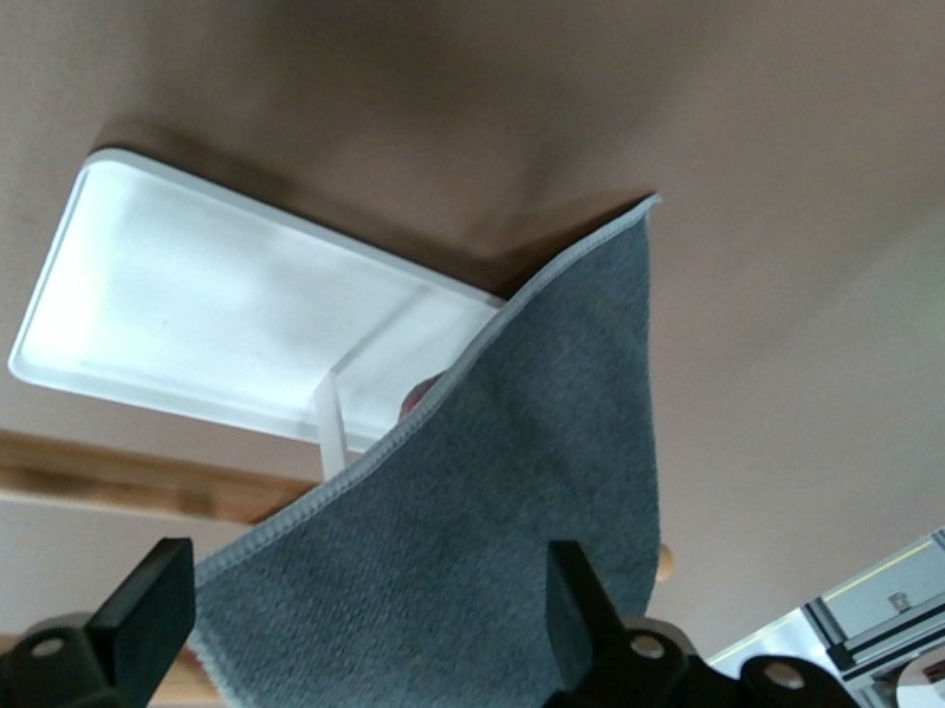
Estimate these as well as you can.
Input: Which is it in the photo: is the cloth @ column 509, row 473 up or down from the white tray @ column 205, row 306?
A: up
B: down
Output: B: down
Input: Which sideways direction, as seen in the image, moves the gripper away from the cloth @ column 509, row 473?
A: left
B: right
Output: A: left
Input: Looking at this image, if the gripper moves 10 centimetres forward, will the fingertips travel beyond the cloth @ column 509, row 473?
A: Yes
B: No
Output: A: Yes
Input: If the cloth @ column 509, row 473 stays put, which way does the white tray @ column 205, row 306 go to reach it, right or left?
A: right
B: left
Output: A: right
